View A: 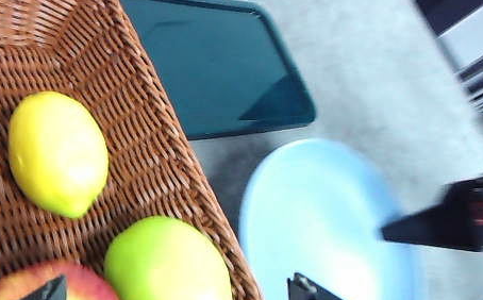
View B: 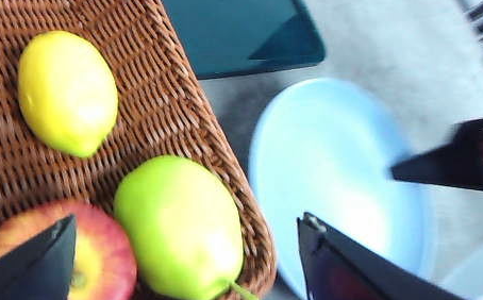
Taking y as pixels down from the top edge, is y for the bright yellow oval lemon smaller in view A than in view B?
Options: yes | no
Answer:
no
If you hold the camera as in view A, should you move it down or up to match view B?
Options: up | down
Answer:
down
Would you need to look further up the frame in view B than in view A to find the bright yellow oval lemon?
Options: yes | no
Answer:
yes
